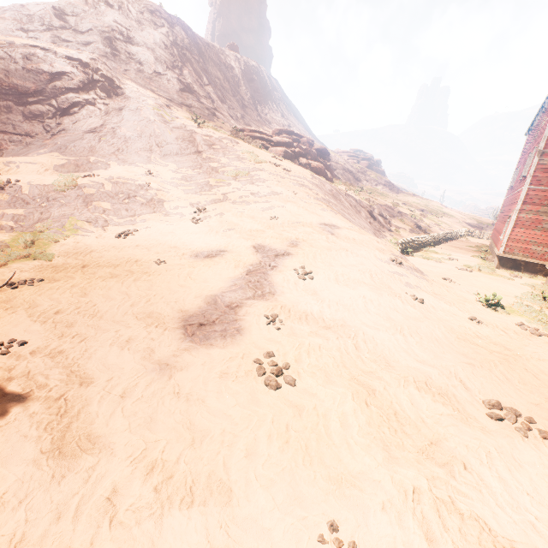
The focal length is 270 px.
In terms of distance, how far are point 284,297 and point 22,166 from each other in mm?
15034

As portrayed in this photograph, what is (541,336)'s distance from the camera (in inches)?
319

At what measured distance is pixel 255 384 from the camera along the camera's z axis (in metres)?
4.40

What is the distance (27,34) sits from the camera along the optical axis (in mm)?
24953

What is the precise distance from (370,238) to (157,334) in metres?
10.3

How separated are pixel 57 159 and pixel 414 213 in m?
39.1

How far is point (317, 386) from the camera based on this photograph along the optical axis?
4512mm

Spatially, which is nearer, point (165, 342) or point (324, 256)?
point (165, 342)

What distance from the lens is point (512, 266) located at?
16938 mm

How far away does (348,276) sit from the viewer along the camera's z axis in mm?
8695

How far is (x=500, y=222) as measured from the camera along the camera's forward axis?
2362 cm

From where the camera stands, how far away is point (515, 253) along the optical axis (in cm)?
1664

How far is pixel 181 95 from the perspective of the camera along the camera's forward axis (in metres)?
27.7

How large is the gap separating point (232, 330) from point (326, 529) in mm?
3609

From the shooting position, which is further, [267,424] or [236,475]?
[267,424]

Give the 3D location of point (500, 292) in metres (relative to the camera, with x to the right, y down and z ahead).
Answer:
(10.09, 0.82, 12.20)

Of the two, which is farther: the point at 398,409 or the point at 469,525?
the point at 398,409

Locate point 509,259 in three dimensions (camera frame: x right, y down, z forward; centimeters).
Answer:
(1460, -87, 1695)

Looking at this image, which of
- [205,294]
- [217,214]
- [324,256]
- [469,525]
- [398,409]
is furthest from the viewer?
[217,214]

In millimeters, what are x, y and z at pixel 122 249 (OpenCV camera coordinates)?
(-5231, -845, 9484)

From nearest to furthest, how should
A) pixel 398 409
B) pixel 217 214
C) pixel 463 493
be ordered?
pixel 463 493 → pixel 398 409 → pixel 217 214

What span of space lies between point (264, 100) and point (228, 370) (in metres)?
69.9

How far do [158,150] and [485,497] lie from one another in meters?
19.6
